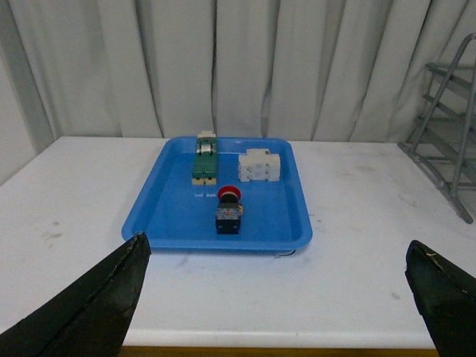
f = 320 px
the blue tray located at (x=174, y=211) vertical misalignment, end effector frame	251mm down
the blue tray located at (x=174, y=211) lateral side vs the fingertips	Left
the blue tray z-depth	524mm
